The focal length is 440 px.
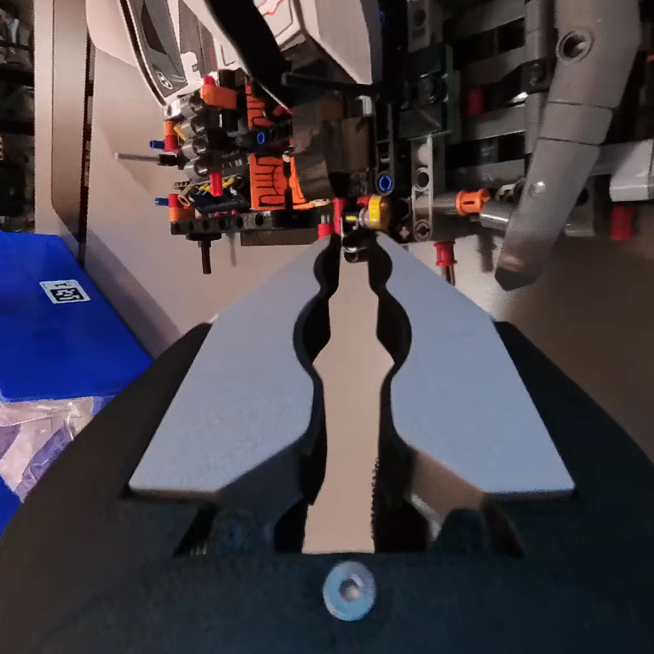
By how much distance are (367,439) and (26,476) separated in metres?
0.402

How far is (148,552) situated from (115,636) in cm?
1.1

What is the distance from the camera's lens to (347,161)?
0.453 feet

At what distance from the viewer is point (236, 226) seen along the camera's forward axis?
21.2 cm

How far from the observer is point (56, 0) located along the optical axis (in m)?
0.402

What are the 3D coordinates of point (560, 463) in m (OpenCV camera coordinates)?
(0.036, 0.020, 0.067)

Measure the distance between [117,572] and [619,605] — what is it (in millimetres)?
60

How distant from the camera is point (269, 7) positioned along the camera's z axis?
7.55 inches

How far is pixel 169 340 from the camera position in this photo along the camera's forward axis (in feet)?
1.160

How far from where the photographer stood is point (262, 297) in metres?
0.104

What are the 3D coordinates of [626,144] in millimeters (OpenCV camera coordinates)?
(73, -45, 99)

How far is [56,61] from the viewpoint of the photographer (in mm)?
428

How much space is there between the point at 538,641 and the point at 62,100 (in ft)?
1.780

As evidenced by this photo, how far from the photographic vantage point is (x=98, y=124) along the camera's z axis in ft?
1.241

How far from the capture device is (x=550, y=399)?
76mm

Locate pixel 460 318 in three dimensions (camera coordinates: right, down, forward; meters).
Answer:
(0.030, -0.003, 0.095)
